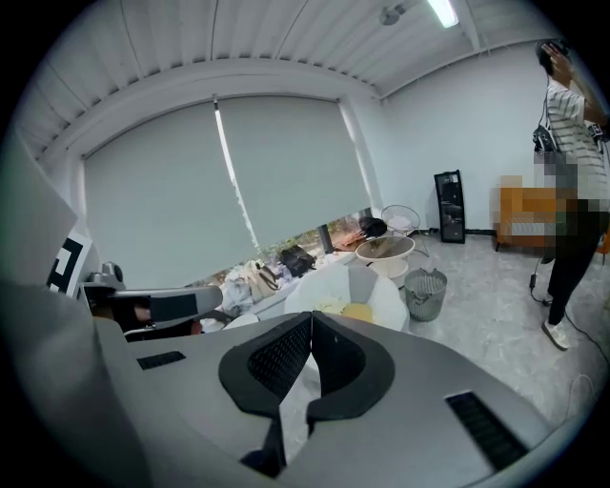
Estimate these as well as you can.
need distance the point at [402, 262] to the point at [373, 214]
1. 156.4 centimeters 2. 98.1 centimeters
2
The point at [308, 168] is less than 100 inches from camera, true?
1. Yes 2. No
1
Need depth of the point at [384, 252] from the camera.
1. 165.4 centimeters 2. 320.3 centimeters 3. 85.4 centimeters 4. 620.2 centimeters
1
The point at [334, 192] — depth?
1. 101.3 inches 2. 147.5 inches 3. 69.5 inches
3
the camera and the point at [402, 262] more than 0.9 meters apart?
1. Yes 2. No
1
